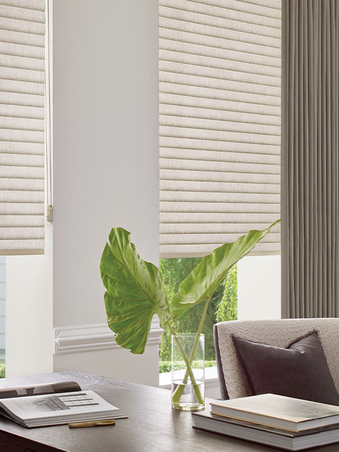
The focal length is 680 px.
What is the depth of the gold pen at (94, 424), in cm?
165.0
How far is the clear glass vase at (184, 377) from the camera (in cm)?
177.6
